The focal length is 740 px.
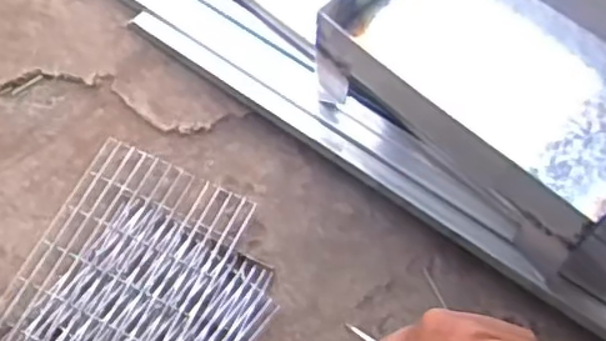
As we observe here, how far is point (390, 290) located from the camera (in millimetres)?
923

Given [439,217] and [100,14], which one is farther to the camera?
[100,14]

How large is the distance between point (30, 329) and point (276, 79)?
18.43 inches

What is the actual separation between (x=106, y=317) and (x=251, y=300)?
0.583 feet

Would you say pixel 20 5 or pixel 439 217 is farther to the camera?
pixel 20 5

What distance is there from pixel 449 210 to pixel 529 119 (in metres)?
0.138

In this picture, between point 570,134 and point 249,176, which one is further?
point 249,176

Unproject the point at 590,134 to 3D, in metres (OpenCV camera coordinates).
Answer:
(0.310, -0.038, 0.860)

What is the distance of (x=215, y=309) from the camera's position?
0.887m

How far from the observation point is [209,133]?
102.2 centimetres

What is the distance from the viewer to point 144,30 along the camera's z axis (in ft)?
3.574

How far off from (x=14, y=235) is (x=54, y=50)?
301mm

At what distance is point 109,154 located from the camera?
969 mm

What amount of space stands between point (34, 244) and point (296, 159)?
36.7cm

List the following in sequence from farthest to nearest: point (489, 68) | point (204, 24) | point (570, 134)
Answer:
point (204, 24) → point (489, 68) → point (570, 134)

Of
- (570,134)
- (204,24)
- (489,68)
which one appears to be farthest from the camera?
(204,24)

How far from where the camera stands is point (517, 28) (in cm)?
93.8

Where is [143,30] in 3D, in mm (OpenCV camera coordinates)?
(-237, -207, 1090)

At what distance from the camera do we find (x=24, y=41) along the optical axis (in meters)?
1.069

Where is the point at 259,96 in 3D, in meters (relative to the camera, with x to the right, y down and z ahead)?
(-0.062, -0.101, 1.030)

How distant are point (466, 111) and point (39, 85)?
587 millimetres

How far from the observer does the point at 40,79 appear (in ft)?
3.425

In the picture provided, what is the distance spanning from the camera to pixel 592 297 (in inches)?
34.56
